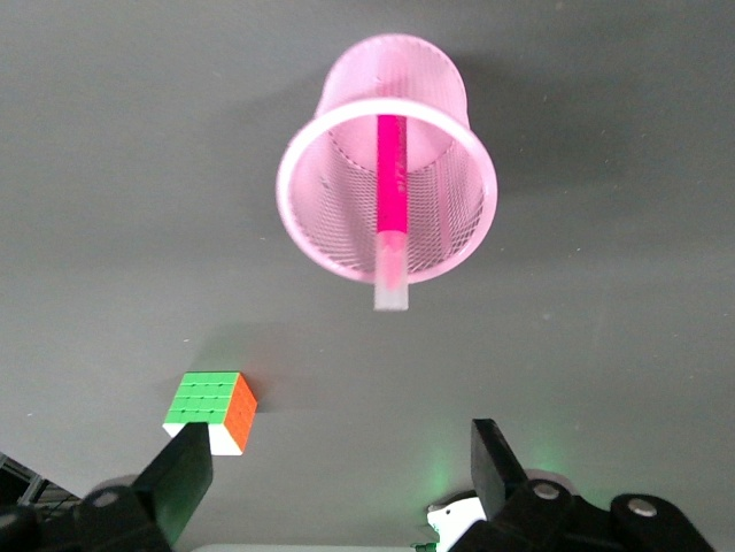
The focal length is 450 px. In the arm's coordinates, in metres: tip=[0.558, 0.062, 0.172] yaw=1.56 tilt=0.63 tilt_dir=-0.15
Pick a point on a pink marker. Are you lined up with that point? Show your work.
Pink marker: pixel (392, 240)
Going straight down, the gripper lands at: (378, 200)
Error right in the image ≈ 0.014 m
Error up in the image ≈ 0.036 m (as if seen from straight overhead; perspective puts the point's pixel below the landing spot)
Image right, in the arm's axes = (cos(yaw), sin(yaw)) = (cos(1.56), sin(1.56)) = (0.011, 1.000)
Image up, in the arm's axes = (-sin(yaw), cos(yaw)) = (-1.000, 0.011)
Move = error right × image right + error up × image up = 0.014 × (0.011, 1.000) + 0.036 × (-1.000, 0.011) = (-0.036, 0.014) m
New position = tip + move = (0.558, 0.062) + (-0.036, 0.014) = (0.522, 0.076) m
Distance to move = √((-0.036)² + 0.014²) = 0.039 m
Lined up (within 0.02 m)? 0.039 ≥ 0.02, so no
